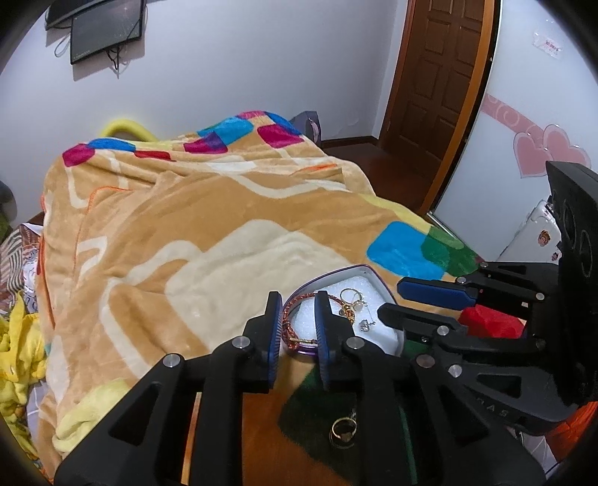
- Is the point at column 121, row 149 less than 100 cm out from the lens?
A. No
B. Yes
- B
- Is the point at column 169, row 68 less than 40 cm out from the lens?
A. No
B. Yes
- A
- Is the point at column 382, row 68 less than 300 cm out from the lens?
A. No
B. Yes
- B
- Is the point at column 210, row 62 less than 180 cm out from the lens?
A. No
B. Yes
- B
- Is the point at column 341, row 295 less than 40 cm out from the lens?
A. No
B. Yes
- B
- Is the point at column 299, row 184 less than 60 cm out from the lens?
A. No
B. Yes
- B
